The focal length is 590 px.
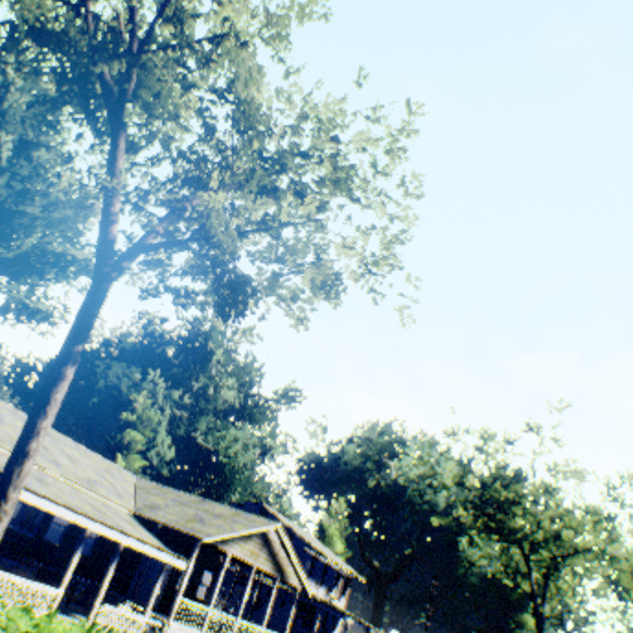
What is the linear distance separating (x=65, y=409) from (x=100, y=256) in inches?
2099

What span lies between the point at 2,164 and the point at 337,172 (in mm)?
33200

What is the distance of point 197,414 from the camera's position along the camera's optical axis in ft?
215

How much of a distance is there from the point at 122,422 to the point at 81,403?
9576 mm

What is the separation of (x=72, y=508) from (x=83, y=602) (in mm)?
9860

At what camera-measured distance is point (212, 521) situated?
94.7ft

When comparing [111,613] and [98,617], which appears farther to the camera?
[111,613]

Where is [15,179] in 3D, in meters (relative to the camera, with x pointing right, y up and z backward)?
(-25.44, 11.53, -45.55)

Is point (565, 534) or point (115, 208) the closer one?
point (115, 208)

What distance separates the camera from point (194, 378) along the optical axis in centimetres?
6755

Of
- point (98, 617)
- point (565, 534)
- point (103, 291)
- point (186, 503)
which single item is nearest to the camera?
point (103, 291)

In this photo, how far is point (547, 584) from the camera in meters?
51.5

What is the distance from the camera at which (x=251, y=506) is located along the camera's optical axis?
175 ft

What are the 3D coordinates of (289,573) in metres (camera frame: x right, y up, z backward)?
(-1.77, -13.69, -33.38)

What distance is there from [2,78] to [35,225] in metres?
12.6

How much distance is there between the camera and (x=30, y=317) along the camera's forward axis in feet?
164

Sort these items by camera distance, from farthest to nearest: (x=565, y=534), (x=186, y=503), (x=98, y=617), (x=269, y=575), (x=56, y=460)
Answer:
(x=565, y=534), (x=269, y=575), (x=186, y=503), (x=56, y=460), (x=98, y=617)

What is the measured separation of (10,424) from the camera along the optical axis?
25.2 meters

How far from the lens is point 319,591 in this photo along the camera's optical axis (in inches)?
2052

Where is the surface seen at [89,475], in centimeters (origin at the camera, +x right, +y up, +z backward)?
(-1100, -754, -2762)

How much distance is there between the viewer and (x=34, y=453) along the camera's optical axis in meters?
12.1

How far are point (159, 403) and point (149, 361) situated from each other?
869 centimetres

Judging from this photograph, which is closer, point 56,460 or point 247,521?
point 56,460
